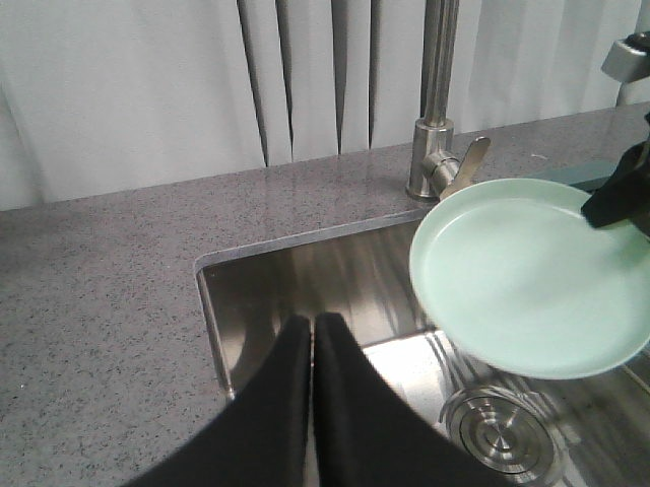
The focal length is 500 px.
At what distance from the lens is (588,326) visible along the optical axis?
0.36 meters

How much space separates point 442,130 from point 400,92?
159 millimetres

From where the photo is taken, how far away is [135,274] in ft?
1.69

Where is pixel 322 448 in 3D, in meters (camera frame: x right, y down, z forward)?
(0.002, 0.036, 0.081)

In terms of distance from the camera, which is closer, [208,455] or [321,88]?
[208,455]

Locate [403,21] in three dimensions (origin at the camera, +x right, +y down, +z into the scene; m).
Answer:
(0.119, -0.261, 0.649)

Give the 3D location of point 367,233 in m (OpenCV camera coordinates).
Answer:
(0.065, 0.012, 0.582)

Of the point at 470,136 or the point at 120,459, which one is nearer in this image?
the point at 120,459

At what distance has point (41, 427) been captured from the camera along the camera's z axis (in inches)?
14.51

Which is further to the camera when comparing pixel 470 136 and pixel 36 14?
pixel 470 136

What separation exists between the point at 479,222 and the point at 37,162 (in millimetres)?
509

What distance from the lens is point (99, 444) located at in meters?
0.36

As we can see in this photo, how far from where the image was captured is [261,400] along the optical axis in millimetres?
79

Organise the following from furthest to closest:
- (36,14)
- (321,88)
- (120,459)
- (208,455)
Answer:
(321,88) > (36,14) > (120,459) > (208,455)

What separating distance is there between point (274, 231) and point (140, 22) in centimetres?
28.0

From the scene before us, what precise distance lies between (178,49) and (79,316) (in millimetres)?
324

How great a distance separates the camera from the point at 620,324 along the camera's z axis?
1.154ft

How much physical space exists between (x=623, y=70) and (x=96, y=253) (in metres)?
0.50

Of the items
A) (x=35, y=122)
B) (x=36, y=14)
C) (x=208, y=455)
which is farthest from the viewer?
(x=35, y=122)

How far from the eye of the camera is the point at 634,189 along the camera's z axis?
0.35 meters

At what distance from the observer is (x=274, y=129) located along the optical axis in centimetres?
68.3

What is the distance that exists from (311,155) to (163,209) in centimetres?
22.3

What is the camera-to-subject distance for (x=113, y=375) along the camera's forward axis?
0.41m
